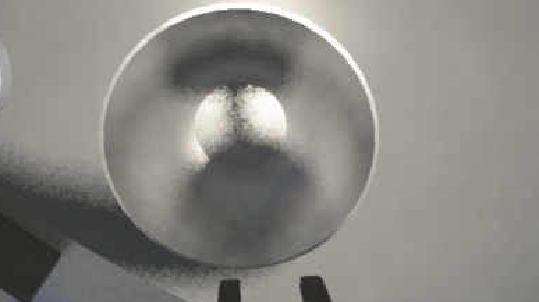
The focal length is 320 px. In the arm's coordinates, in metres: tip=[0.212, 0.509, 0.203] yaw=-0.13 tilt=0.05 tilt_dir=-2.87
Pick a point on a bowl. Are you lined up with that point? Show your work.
Bowl: pixel (238, 137)
Spot straight below the gripper: (258, 137)
Offset right in the picture ≈ -0.015 m
Offset up in the picture ≈ 0.000 m
Picture right, in the arm's axes = (cos(yaw), sin(yaw)) = (cos(-0.13), sin(-0.13)) = (0.992, -0.130)
Picture up, in the arm's axes = (-sin(yaw), cos(yaw)) = (0.130, 0.992)
Move = offset right · picture right + offset up · picture up = -0.015 · (0.992, -0.130) + 0.000 · (0.130, 0.992) = (-0.015, 0.002) m
Goal = tip + move = (0.212, 0.509) + (-0.015, 0.002) = (0.197, 0.511) m
Length of the move = √((-0.015)² + 0.002²) = 0.015 m
Lined up (within 0.02 m)? 0.015 < 0.02, so yes
